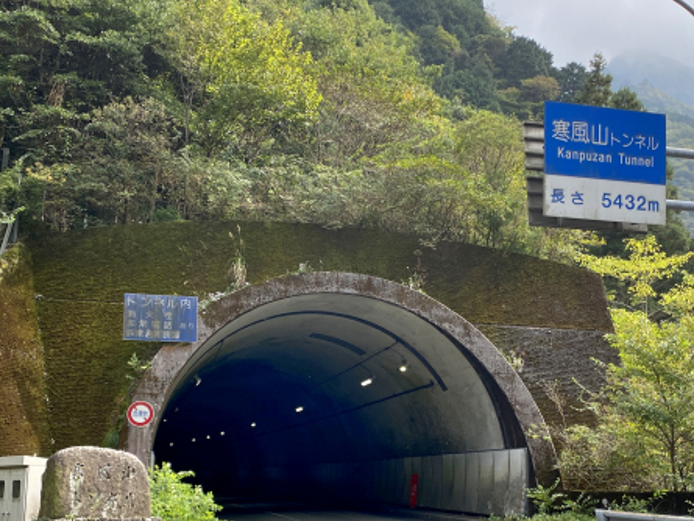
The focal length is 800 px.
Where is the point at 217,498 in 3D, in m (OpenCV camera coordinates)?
(-6.64, 12.20, 40.37)

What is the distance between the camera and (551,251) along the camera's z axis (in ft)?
93.0

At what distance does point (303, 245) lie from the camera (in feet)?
73.1

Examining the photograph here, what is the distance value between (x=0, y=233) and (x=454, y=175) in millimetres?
13325

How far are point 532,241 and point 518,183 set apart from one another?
15.6 feet

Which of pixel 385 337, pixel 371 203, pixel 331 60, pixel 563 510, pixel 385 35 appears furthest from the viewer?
pixel 385 35

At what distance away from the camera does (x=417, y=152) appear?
1230 inches

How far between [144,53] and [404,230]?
43.9 ft

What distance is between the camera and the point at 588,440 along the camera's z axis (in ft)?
57.1

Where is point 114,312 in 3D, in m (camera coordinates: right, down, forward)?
(-5.56, 1.25, 19.04)

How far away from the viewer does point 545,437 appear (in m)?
17.2

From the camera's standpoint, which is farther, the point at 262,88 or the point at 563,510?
the point at 262,88

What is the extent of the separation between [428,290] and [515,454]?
6.10 meters

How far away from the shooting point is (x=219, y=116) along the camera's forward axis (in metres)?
30.0

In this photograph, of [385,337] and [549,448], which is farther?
[385,337]

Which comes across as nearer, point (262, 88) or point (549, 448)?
point (549, 448)

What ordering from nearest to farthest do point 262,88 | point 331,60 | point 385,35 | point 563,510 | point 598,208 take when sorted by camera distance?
point 598,208, point 563,510, point 262,88, point 331,60, point 385,35

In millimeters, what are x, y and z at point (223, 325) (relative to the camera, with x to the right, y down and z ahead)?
(-2672, 1408, 17296)

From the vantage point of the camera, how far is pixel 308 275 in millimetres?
17767

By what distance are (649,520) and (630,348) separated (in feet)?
15.6

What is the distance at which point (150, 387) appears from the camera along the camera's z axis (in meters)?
16.2

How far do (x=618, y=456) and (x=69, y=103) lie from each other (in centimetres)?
2120

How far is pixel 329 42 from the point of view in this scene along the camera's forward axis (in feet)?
123
